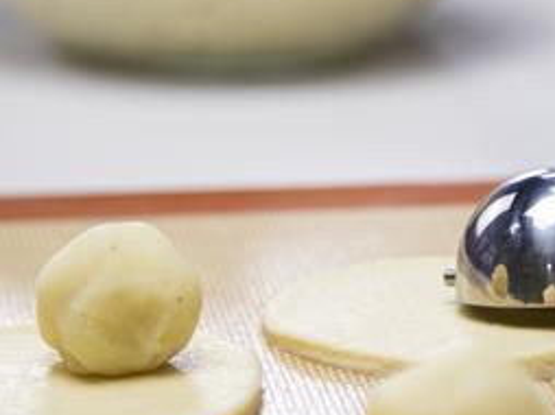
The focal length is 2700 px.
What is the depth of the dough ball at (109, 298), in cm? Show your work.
Edges: (34, 298), (202, 298)
Physical size ~ 3.6 cm
Size in the image = 202 - 34 = 168 px
Distance from the camera = focal length * physical size / size in the image = 2700 * 3.6 / 168 = 57.9 cm
